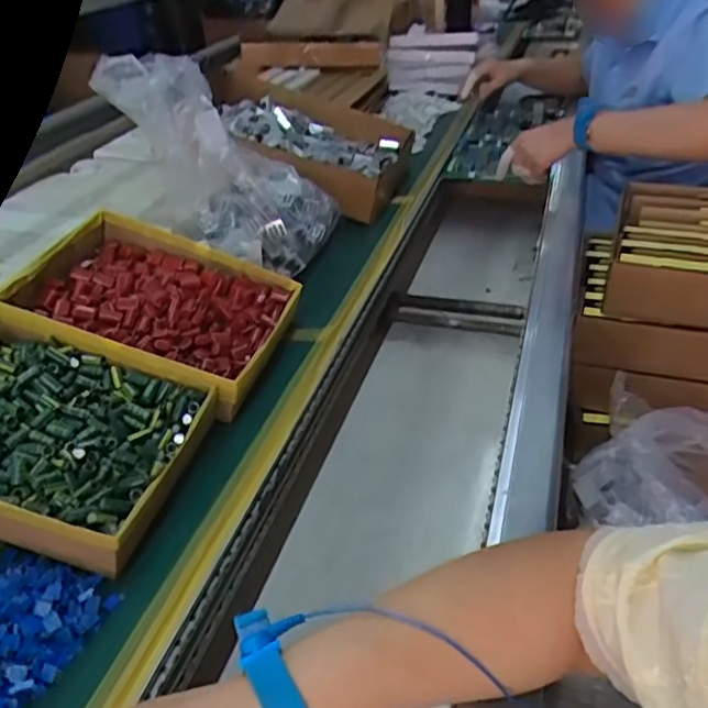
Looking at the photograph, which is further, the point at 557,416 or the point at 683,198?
the point at 683,198

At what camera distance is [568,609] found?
36.4cm

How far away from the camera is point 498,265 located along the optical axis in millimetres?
1024

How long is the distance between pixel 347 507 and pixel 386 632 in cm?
32.9

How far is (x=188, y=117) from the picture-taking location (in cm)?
71.7

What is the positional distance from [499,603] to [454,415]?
40.7cm

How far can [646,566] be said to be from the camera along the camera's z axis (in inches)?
13.06

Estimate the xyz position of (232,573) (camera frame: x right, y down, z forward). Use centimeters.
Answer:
(-9.4, 17.0, 49.6)

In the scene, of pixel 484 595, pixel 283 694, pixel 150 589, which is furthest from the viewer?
pixel 150 589

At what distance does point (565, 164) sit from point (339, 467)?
61.4cm

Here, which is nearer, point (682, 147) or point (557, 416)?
point (557, 416)

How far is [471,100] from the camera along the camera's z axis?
1242 mm

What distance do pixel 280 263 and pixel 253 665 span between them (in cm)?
51.3

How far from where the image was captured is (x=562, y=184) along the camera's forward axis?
0.968m

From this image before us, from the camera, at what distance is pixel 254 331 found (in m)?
0.652

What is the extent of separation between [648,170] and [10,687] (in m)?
1.136

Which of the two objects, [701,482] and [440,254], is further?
[440,254]

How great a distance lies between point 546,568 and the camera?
0.383m

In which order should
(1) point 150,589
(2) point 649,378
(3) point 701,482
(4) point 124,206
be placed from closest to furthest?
(1) point 150,589
(3) point 701,482
(2) point 649,378
(4) point 124,206

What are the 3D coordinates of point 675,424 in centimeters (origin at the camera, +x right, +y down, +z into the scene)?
(32.8, 7.2, 65.1)

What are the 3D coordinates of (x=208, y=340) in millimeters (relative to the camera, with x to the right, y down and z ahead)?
(-145, -14, 635)

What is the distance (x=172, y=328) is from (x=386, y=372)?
287 millimetres

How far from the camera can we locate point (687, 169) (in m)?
1.059
